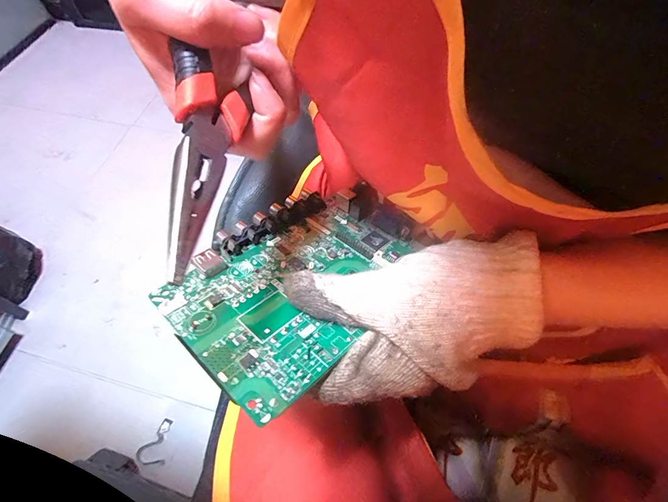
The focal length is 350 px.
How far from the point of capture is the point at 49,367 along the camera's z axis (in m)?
0.836

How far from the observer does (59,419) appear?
0.775m

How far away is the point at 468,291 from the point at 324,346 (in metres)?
0.073

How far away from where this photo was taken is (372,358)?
0.532 ft

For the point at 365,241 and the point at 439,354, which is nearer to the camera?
the point at 439,354

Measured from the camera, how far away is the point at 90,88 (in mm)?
1577

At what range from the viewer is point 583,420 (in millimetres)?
237

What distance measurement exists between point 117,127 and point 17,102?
0.339 meters

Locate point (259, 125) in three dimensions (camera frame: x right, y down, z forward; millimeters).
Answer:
(-34, -58, 163)

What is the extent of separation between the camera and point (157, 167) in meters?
1.205

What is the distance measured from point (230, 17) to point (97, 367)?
94.7 cm

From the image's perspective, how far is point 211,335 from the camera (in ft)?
0.565

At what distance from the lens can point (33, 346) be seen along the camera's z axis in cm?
85.6

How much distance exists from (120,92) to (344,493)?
197.1 cm

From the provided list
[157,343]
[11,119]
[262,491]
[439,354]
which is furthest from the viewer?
[11,119]

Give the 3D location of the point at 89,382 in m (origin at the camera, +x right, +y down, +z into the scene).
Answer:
(-0.570, 0.307, 0.818)

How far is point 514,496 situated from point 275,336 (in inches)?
8.07

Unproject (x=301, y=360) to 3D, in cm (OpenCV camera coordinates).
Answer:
(-1.5, 5.2, 16.5)

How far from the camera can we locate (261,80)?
16.0cm

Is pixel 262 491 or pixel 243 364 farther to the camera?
pixel 262 491

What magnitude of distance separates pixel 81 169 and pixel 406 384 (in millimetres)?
1470

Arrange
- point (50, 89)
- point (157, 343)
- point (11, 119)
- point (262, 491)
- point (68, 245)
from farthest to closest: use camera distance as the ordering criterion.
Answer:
point (50, 89), point (11, 119), point (68, 245), point (157, 343), point (262, 491)

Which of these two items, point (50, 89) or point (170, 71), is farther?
point (50, 89)
